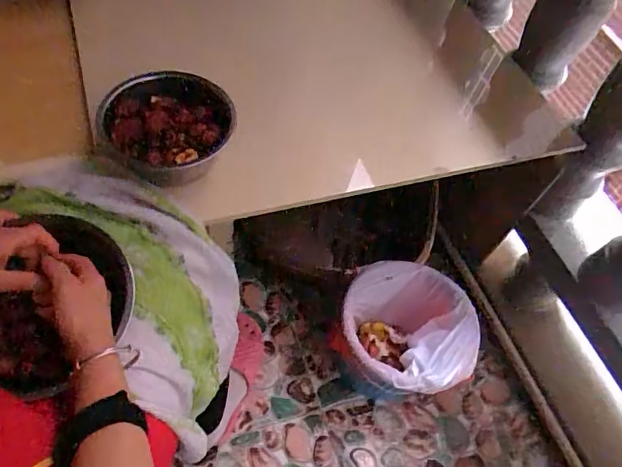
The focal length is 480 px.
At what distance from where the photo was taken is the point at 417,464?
0.853 meters

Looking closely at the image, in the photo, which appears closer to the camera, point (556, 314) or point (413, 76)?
point (556, 314)

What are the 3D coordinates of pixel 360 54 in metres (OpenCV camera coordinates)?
(0.125, -0.467, 1.299)

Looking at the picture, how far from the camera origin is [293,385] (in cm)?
89.9

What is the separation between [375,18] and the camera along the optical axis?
1.193 m

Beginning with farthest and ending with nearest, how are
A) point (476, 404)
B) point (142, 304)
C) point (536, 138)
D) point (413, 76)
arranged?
point (413, 76)
point (536, 138)
point (476, 404)
point (142, 304)

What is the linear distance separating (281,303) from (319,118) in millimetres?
667

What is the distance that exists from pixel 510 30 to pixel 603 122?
1.146 feet

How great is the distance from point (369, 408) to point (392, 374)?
20.9 cm

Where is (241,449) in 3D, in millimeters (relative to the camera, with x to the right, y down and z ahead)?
(-123, 380, 816)

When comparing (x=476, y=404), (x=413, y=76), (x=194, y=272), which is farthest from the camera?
(x=413, y=76)

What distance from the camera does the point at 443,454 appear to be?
34.35 inches

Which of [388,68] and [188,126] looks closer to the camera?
[188,126]

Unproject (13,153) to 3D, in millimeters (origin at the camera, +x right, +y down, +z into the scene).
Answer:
(-447, -119, 689)

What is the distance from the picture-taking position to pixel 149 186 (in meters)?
0.573

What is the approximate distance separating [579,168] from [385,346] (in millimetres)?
454

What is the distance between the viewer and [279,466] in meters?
0.812

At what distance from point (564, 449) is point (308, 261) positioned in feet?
1.975

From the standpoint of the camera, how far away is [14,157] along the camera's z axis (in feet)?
2.252

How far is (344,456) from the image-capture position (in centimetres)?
83.5

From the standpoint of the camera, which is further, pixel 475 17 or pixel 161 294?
pixel 475 17

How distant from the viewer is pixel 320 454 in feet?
2.726

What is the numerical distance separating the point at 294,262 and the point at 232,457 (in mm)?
392
